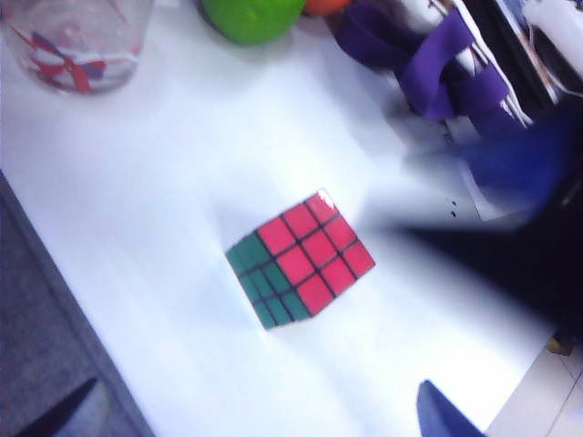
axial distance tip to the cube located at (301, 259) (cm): 12
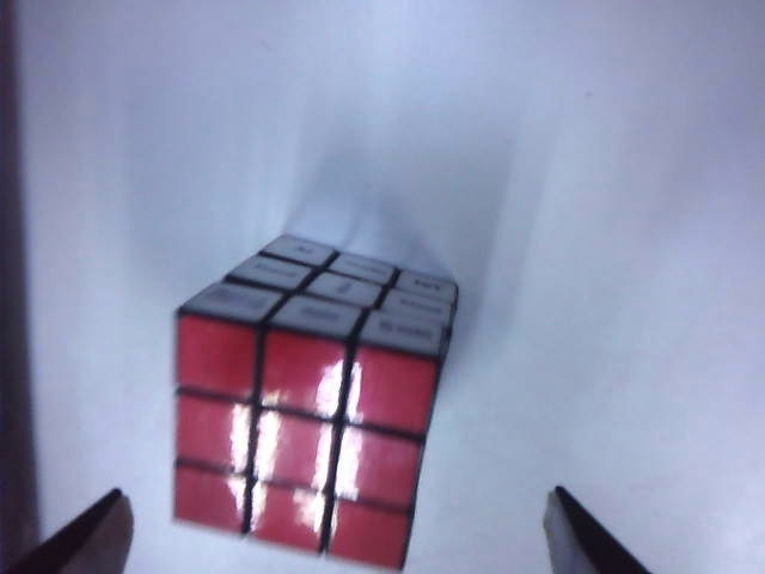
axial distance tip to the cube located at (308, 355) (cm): 3
